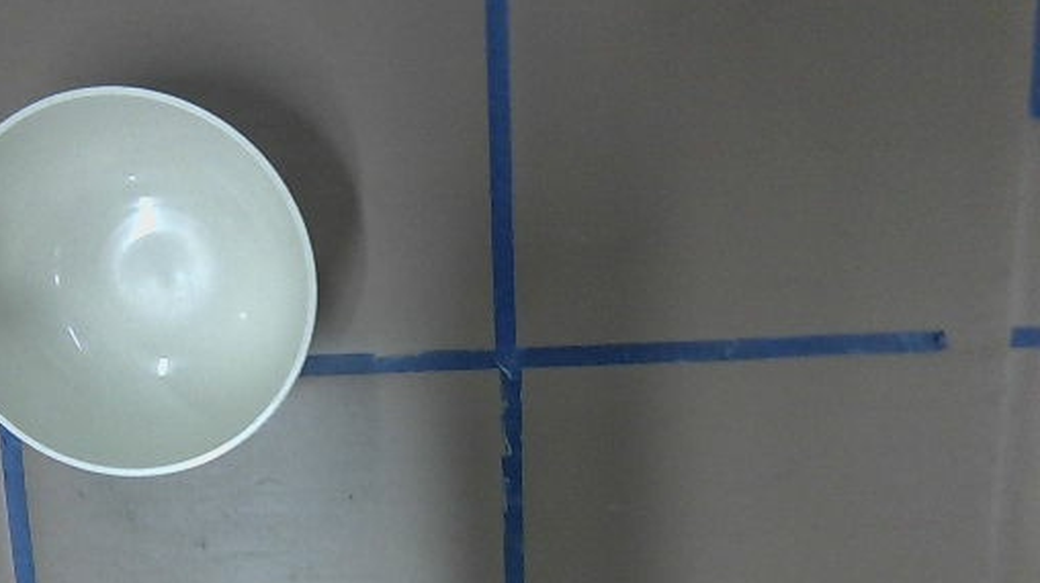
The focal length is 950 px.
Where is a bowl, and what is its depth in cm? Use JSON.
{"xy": [123, 275], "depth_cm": 44.3}
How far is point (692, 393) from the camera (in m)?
0.454
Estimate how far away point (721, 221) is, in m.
0.438
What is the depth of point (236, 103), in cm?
43.1
